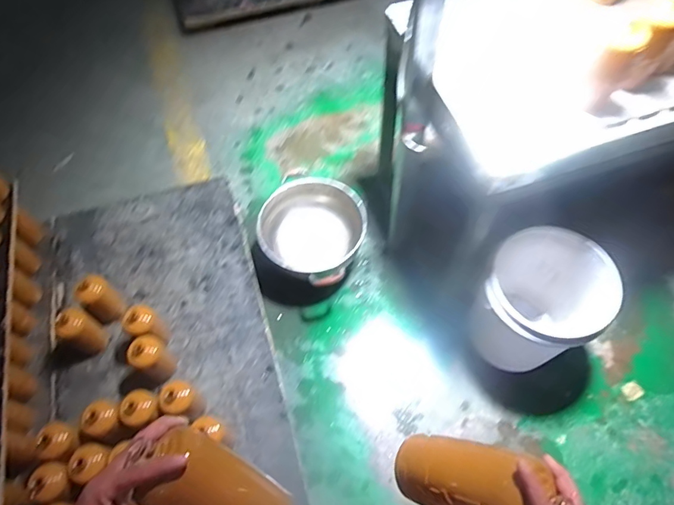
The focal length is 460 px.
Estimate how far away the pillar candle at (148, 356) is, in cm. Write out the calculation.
Edges: (129, 344), (175, 371)
Physical span: about 14.2 cm
Span in the image = sqrt((175 - 129)^2 + (371 - 344)^2) = 53 px
Depth = focal length * physical span / span in the image = 460 * 14.2 / 53 = 123.2 cm
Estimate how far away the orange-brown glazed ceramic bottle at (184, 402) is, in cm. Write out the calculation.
Edges: (158, 399), (204, 399)
Physical span: about 12.0 cm
Span in the image = 204 - 158 = 46 px
Depth = focal length * physical span / span in the image = 460 * 12.0 / 46 = 120.0 cm
